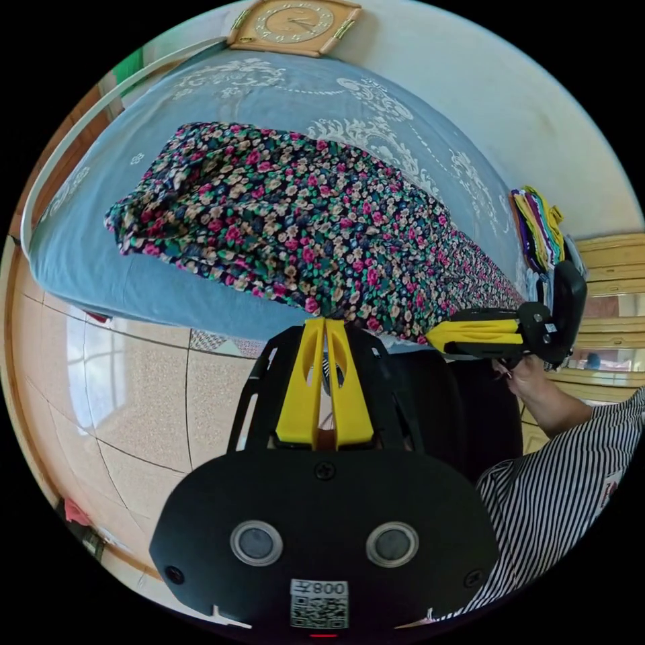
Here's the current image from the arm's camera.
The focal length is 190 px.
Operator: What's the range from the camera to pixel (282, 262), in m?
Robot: Roughly 0.170 m.
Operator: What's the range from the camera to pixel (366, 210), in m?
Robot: Roughly 0.207 m.
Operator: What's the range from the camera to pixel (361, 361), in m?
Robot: Roughly 0.090 m.
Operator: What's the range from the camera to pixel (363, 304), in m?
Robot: Roughly 0.198 m.
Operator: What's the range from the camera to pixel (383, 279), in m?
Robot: Roughly 0.207 m.
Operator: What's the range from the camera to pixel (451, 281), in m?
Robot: Roughly 0.260 m.
